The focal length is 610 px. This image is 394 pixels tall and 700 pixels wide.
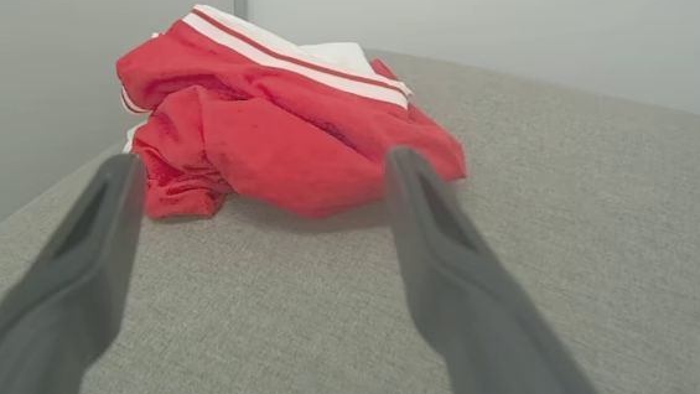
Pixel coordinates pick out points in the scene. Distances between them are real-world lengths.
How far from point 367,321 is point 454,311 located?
8.14 inches

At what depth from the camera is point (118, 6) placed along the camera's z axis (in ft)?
2.064

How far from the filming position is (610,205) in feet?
1.169

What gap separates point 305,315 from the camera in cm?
28.4

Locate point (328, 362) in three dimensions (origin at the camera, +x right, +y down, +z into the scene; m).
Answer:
(-0.009, 0.069, 0.266)

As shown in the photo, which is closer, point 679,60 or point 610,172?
point 610,172

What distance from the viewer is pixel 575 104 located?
46.6 centimetres

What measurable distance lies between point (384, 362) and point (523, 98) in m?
0.279

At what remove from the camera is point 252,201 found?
34.9 cm

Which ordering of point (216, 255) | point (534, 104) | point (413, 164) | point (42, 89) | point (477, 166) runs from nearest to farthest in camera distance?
point (413, 164) → point (216, 255) → point (477, 166) → point (534, 104) → point (42, 89)

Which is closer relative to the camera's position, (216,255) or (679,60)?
(216,255)

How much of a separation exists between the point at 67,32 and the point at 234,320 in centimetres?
44.4

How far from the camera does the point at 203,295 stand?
0.957 feet

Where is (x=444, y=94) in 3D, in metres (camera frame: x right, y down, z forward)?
(0.073, -0.080, 0.472)

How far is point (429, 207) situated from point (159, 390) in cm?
20.1

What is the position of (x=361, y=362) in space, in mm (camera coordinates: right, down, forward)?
(4, 69, 266)

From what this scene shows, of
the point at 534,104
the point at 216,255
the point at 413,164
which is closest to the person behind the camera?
the point at 413,164

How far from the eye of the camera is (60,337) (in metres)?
0.072

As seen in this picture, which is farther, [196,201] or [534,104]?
[534,104]

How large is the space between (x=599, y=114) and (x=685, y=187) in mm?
95

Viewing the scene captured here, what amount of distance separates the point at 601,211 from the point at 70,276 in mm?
327

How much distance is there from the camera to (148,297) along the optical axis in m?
0.290

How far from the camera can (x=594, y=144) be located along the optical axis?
415 millimetres
